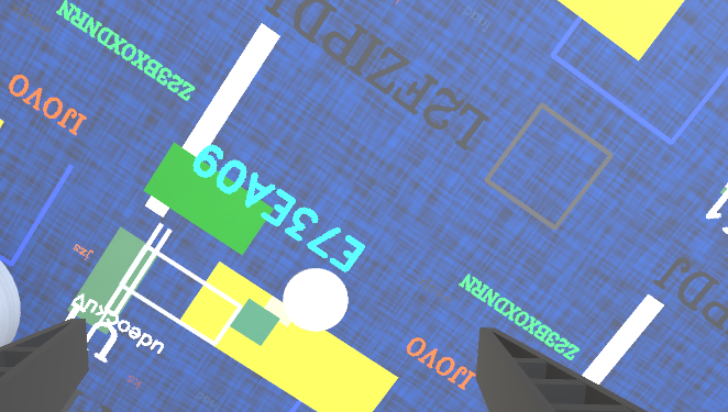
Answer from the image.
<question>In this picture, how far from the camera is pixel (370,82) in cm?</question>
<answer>24 cm.</answer>
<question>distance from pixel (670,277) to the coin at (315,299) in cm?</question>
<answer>14 cm.</answer>
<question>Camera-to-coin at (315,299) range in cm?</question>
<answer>25 cm.</answer>
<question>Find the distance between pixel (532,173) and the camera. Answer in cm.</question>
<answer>25 cm.</answer>
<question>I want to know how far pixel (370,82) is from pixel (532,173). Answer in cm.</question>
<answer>7 cm.</answer>
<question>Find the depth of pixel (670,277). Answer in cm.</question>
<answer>26 cm.</answer>
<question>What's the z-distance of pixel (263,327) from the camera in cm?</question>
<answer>26 cm.</answer>
